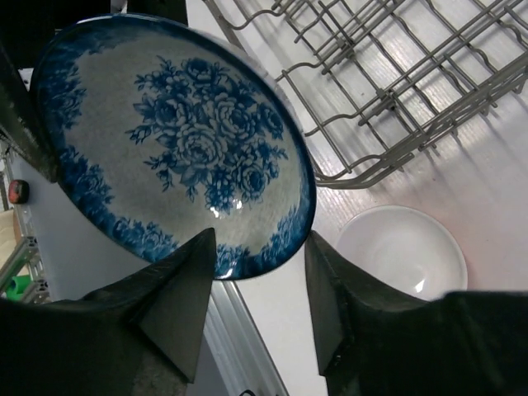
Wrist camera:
the blue flowered bowl aperture needed	11.5cm.
